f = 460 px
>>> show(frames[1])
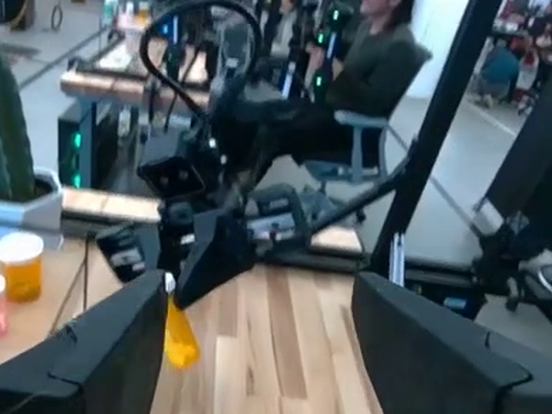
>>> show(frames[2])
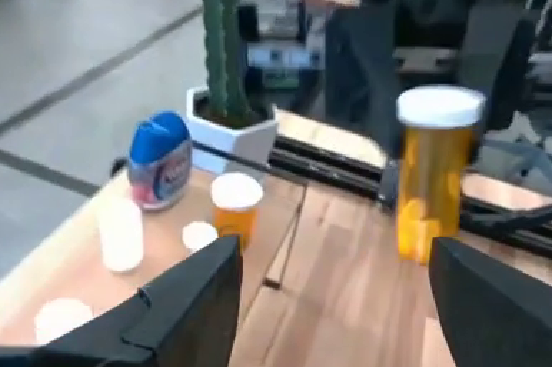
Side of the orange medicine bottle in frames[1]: left.
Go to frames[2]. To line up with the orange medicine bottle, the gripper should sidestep right.
